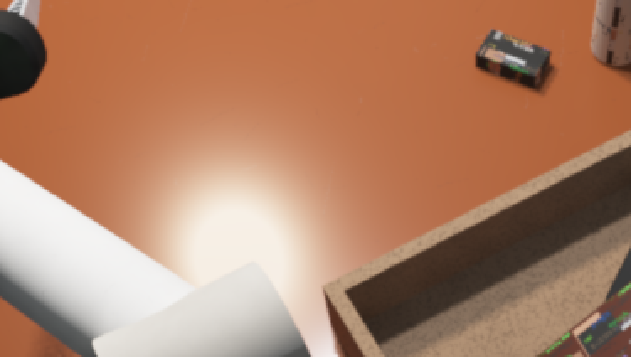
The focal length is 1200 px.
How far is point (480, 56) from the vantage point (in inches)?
48.91

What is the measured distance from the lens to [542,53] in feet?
4.052

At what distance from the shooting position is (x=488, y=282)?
3.648 ft

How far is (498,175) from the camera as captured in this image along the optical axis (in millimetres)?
1181

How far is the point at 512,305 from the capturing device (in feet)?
3.593

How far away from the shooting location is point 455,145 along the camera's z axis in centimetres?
120.7

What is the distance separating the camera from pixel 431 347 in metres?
1.080
